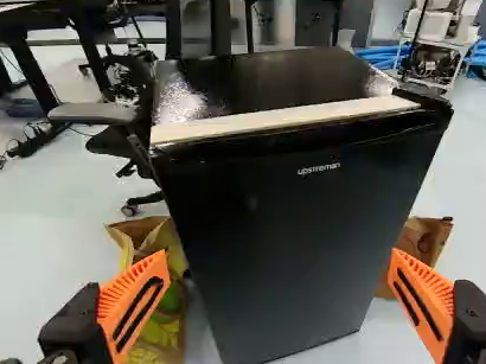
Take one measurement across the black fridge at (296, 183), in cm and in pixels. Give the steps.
Actual span ≈ 45.6 cm
Edge pixels: (177, 225), (442, 133)
Span in pixels = √((442 − 177)² + (225 − 133)²) = 281 px
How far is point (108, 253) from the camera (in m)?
1.230
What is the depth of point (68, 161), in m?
1.759
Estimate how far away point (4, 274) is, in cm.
114.7
